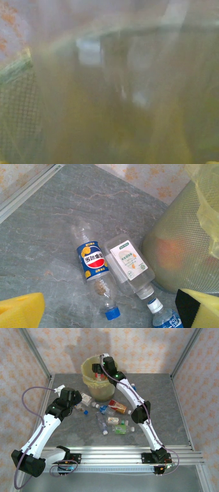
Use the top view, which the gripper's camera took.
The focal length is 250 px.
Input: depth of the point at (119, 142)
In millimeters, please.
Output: I'd estimate 214 mm.
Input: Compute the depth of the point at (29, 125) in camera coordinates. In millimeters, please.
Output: The camera is 173 mm from the point at (29, 125).
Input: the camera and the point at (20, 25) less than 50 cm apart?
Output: yep
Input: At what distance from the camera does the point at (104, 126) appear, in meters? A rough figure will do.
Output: Depth: 0.20 m.
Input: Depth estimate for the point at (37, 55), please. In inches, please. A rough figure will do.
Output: It's about 6 in away.
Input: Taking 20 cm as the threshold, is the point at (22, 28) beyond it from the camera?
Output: yep
